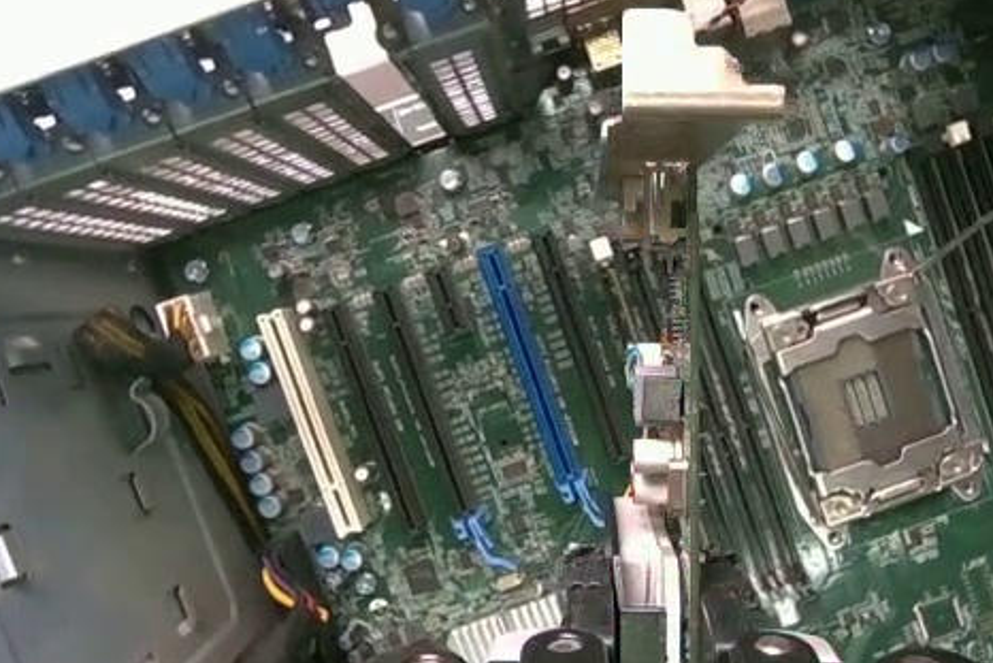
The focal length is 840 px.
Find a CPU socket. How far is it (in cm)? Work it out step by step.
Position in the image: (857, 369)
Opposite edges: (831, 298), (900, 505)
Apparent span = √((900 − 831)² + (505 − 298)²) = 218 px
Real span ≈ 8.2 cm
Distance from the camera = focal length × real span ÷ apparent span = 840 × 8.2 ÷ 218 = 31.6 cm
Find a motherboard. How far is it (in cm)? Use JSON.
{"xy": [906, 444], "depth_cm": 31.6}
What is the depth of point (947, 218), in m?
0.313
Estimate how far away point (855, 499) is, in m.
0.316
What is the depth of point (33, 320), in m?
0.234
